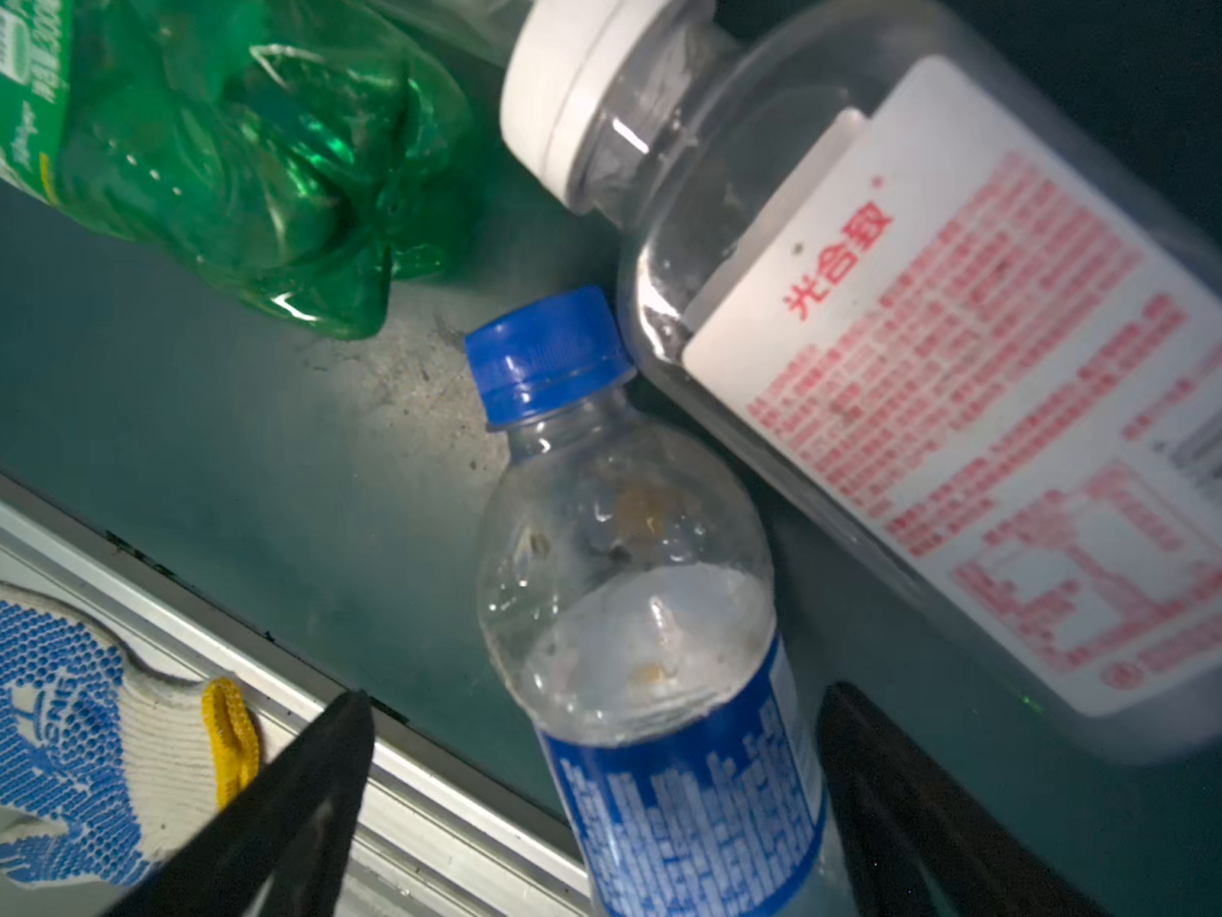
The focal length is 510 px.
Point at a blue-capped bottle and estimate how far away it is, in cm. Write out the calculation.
Location: (596, 676)
Edge pixels: (489, 652), (772, 584)
Size in pixels = √((772 − 489)² + (652 − 584)²) = 291 px
Actual size ≈ 5.6 cm
Distance from the camera = focal length × actual size / size in pixels = 510 × 5.6 / 291 = 9.8 cm
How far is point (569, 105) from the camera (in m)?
0.081
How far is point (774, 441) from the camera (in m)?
0.085
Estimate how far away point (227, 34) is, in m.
0.085
